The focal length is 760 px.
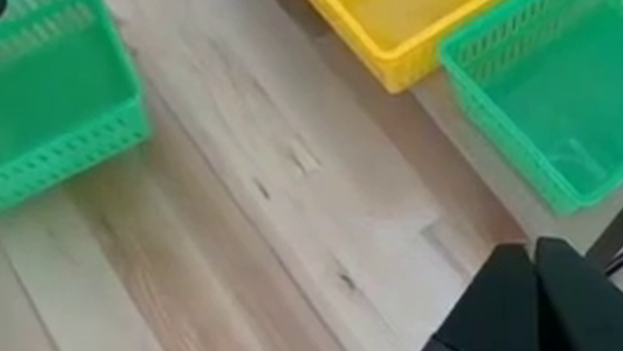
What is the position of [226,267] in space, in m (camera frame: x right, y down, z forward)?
(-0.046, 0.053, 0.454)

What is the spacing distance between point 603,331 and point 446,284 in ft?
1.208

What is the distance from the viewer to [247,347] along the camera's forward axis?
43.3cm

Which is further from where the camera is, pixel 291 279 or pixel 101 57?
pixel 101 57

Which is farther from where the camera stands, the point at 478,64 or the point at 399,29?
the point at 399,29

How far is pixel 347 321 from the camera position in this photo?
1.418ft

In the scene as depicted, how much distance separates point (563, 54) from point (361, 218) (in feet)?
0.521

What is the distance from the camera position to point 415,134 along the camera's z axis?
47.6cm

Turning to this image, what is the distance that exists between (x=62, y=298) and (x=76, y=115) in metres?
0.113

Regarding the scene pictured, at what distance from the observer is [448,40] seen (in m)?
0.386

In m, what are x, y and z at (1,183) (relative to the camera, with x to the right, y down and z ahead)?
(-0.155, 0.004, 0.422)

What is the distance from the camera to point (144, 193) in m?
0.479

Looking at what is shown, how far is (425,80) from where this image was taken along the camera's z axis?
451 millimetres

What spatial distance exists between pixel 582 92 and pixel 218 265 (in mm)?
238

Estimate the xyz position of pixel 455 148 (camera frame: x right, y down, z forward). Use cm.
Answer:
(9.1, -1.7, 46.8)

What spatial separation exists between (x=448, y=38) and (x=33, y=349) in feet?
0.918

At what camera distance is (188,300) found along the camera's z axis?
0.448 m

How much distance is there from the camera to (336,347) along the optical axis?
427 millimetres

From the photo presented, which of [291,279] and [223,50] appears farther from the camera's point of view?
[223,50]

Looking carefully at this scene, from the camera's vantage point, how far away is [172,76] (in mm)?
512
